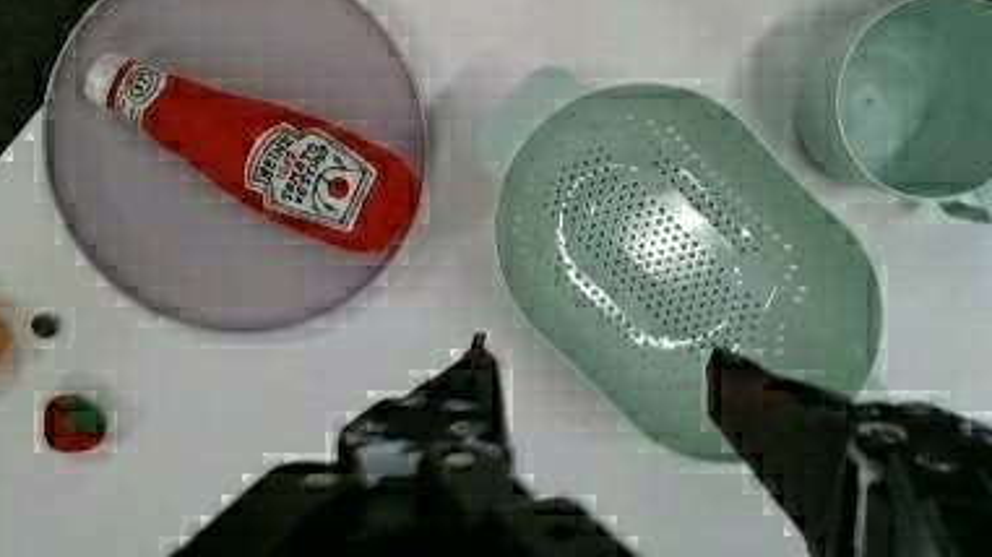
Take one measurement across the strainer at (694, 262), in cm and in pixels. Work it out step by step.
Real size ≈ 17.2 cm
Opposite edges: (585, 372), (785, 172)
Size in pixels = √((785 - 585)² + (372 - 172)²) = 283 px
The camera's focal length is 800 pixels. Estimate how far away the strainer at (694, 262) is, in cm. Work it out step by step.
Distance from the camera = focal length × real size / size in pixels = 800 × 17.2 / 283 = 48.6 cm
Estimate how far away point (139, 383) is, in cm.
54.9
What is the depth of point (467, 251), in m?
0.556
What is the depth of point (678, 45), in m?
0.563
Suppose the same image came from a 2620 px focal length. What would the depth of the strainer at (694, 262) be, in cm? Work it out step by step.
Distance from the camera = focal length × real size / size in pixels = 2620 × 17.2 / 283 = 159.2 cm
